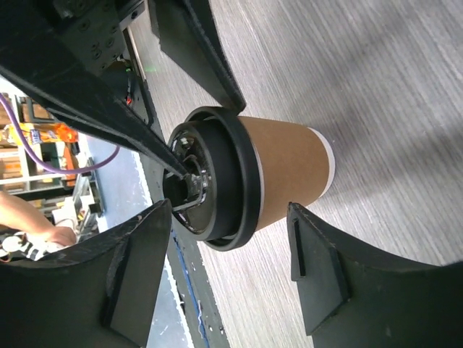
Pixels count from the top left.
is the claw on the right of the cup? (Y/N)
N
Is the black lid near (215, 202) at a distance of more than 2.4 centimetres from the gripper's fingertips, in a straight line? (Y/N)
N
